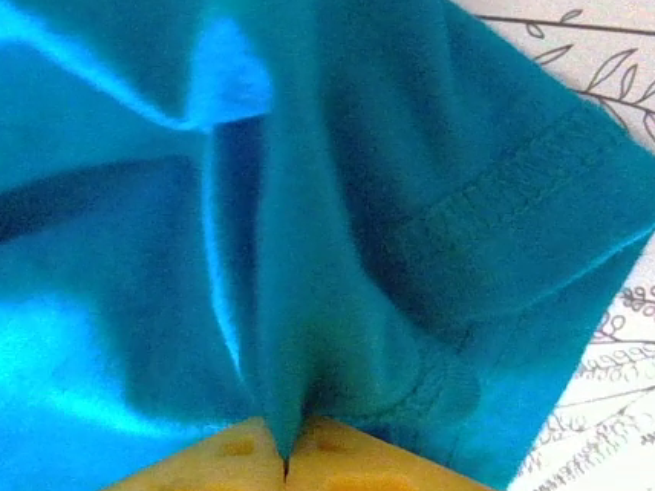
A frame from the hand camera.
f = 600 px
If I'm looking through this camera, how far away is the surface at [228, 453]? Give it in meters. A rough figure will do. Answer in a sentence.
=> I'd say 0.08 meters.
distance the surface at [228, 453] and the surface at [195, 49]
Give it in meters. A rough figure will do. Tell me briefly.
=> ~0.06 meters
does the camera sit more than 0.071 meters from the surface at [504, 280]
Write 1 for yes and 0 for no.
=> 1
Estimate the distance from the camera to the surface at [397, 117]. Give it in meters. A rough figure will do. Tell me briefly.
=> 0.09 meters from the camera.
How far is the surface at [340, 386] from where the picture was taken? Give it in meters. A rough figure will do. Tell me briefly.
=> About 0.09 meters.
What distance is the surface at [274, 286] from the camera at? Give it in meters. A rough figure will do. Tell me briefly.
=> Looks like 0.09 meters.
